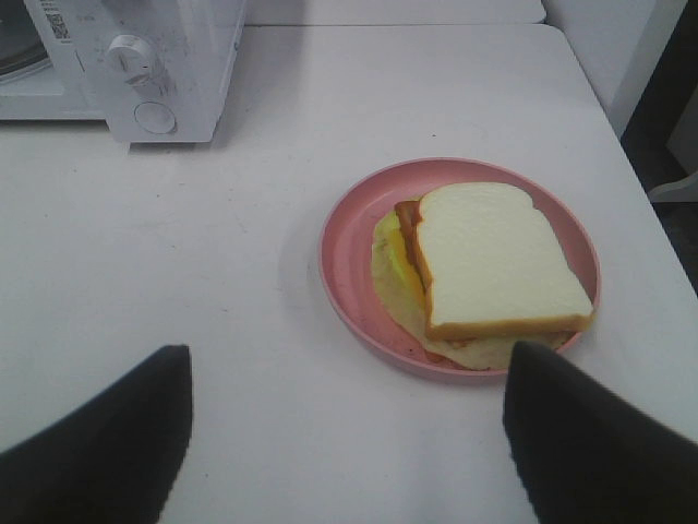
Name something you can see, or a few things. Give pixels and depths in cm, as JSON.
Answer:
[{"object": "sandwich", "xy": [490, 269], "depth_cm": 37.6}, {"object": "round pink plate", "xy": [349, 257], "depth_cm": 44.0}]

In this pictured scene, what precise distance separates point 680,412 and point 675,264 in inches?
5.22

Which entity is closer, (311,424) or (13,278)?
(311,424)

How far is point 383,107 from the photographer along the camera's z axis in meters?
0.58

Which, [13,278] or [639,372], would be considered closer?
[639,372]

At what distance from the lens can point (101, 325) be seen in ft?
1.35

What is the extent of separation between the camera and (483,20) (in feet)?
2.30

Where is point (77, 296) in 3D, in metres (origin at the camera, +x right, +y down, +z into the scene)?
(-0.212, 0.043, 0.429)

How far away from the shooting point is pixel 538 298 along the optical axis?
1.184 feet

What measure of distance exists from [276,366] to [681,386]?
279mm

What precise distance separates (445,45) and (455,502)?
519 millimetres

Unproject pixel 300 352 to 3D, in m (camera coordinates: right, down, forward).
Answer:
(-0.035, 0.080, 0.396)

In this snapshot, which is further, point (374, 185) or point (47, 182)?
point (47, 182)

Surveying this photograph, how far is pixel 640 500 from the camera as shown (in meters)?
0.07

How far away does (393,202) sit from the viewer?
474mm

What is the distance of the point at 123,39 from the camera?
431 mm

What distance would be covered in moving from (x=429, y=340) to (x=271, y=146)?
0.27m

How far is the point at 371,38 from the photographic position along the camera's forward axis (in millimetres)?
673
